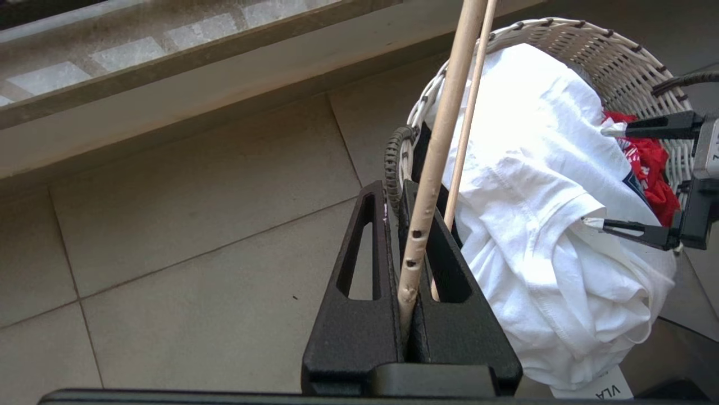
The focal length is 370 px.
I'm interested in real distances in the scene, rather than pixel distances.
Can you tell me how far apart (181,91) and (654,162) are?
2.306ft

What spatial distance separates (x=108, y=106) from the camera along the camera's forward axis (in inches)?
23.15

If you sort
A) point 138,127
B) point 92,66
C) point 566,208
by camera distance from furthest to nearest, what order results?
point 138,127, point 92,66, point 566,208

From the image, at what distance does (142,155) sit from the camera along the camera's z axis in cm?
77.0

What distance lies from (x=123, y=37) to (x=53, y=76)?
111 mm

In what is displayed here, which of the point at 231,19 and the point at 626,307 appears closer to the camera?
the point at 626,307

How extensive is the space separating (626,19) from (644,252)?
0.762 m

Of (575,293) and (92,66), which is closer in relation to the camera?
(575,293)

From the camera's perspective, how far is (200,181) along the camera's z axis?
0.779 metres

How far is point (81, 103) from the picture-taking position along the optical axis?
54.9cm

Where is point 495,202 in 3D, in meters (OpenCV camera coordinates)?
(0.151, -0.005, 0.411)

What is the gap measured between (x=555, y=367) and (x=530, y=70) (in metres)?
0.364

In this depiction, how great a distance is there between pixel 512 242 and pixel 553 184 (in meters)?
0.076

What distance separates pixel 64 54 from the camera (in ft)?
1.701

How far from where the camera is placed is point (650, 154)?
0.440 metres

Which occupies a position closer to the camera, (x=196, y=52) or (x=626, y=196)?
(x=626, y=196)

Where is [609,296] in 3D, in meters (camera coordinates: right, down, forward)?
(0.268, 0.095, 0.391)

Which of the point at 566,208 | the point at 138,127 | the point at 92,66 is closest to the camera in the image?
the point at 566,208

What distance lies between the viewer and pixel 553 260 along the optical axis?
1.310ft

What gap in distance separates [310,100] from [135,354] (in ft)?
2.116

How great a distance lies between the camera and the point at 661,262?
41.8 centimetres

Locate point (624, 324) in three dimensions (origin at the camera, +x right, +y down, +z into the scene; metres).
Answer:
(0.290, 0.128, 0.398)

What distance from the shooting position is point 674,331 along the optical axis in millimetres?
530
